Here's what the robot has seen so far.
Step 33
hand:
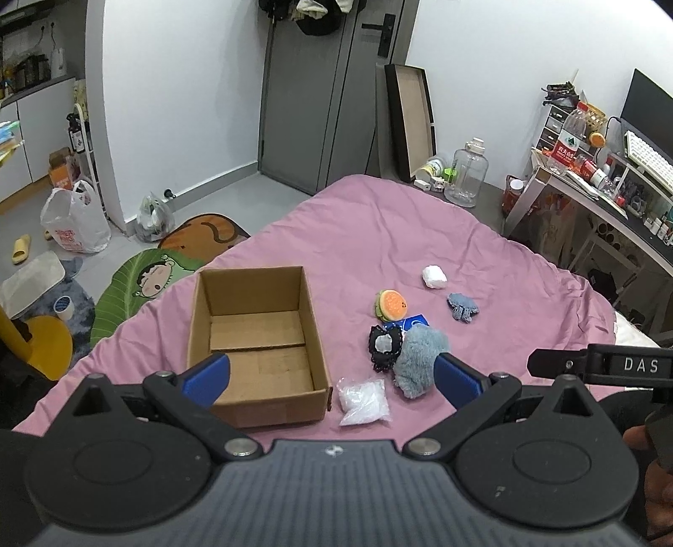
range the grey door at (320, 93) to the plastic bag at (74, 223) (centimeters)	127
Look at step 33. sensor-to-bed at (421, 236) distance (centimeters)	69
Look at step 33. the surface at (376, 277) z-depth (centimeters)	57
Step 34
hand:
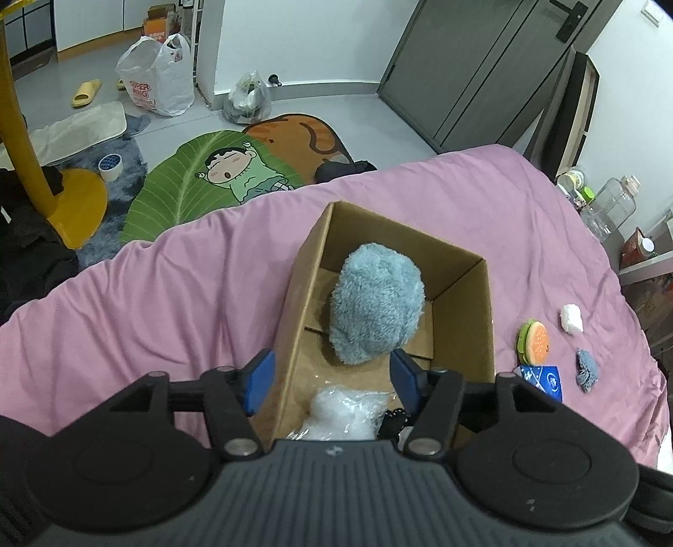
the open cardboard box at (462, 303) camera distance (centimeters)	28
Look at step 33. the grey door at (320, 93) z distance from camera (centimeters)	133
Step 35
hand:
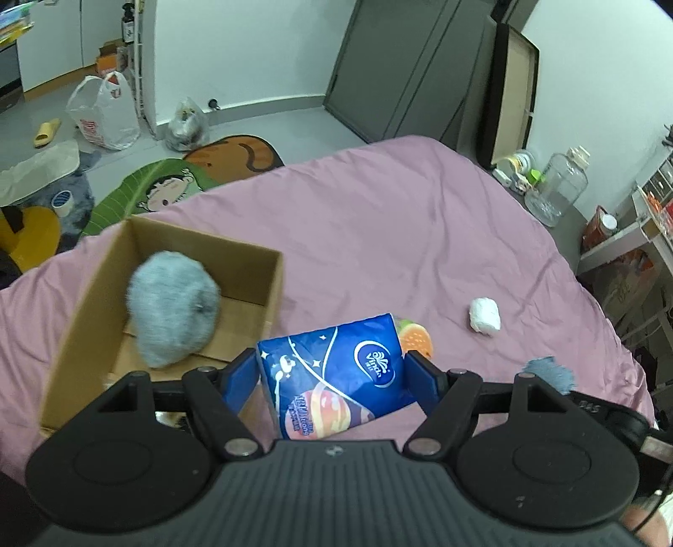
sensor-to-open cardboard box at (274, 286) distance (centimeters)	23
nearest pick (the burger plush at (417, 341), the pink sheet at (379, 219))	burger plush
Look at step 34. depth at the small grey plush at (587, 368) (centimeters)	33
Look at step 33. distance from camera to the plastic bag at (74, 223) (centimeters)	93
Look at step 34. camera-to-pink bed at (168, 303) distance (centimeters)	25
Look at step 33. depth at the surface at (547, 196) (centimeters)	93
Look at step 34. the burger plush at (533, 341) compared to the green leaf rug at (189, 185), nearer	burger plush
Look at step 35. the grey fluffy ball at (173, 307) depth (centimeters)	21
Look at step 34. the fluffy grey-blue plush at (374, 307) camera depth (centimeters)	23
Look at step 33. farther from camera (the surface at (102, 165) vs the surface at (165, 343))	surface at (102, 165)
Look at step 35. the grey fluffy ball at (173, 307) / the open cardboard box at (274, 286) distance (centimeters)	8
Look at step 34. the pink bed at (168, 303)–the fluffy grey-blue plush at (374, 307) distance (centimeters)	18
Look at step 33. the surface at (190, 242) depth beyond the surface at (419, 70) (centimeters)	26
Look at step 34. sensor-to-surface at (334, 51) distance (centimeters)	111
